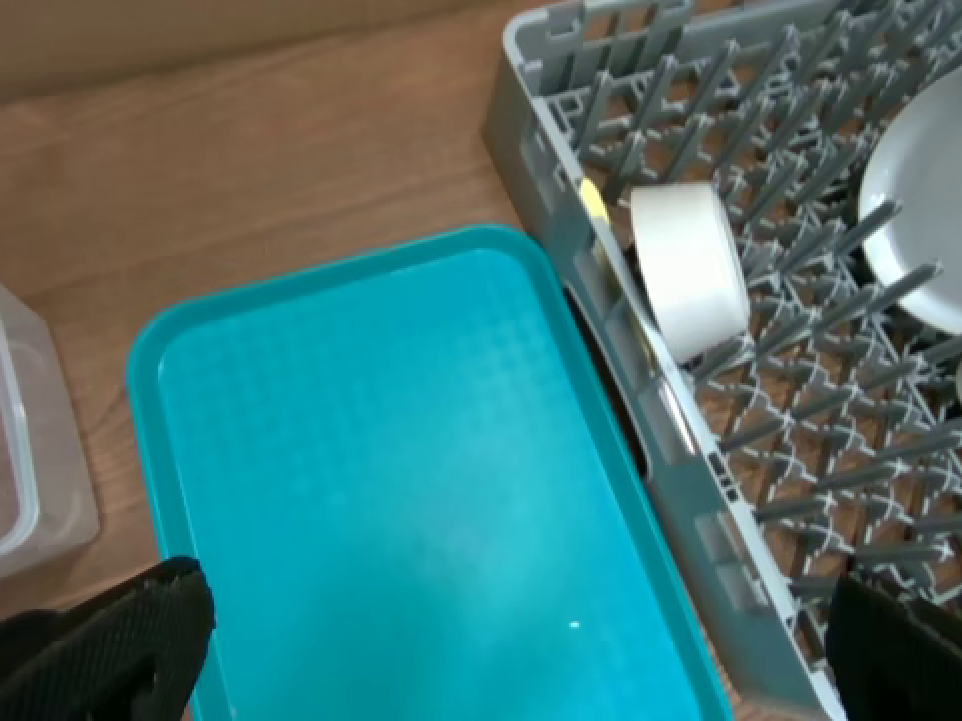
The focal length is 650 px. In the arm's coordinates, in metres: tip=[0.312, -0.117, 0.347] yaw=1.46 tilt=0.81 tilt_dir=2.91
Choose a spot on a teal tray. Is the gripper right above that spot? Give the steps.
Teal tray: at (395, 491)
Going straight down, the gripper lands at: (447, 597)
Error right in the picture ≈ -0.037 m
Error up in the picture ≈ 0.066 m
Picture right, in the arm's axes = (cos(yaw), sin(yaw)) = (cos(1.46), sin(1.46)) = (0.111, 0.994)
Picture up, in the arm's axes = (-sin(yaw), cos(yaw)) = (-0.994, 0.111)
Move = error right * picture right + error up * picture up = -0.037 * (0.111, 0.994) + 0.066 * (-0.994, 0.111) = (-0.070, -0.029) m
Target = tip + move = (0.312, -0.117) + (-0.070, -0.029) = (0.242, -0.146) m
Length of the move = sqrt((-0.070)^2 + (-0.029)^2) = 0.076 m
Lined up (within 0.02 m)? 0.076 >= 0.02, so no
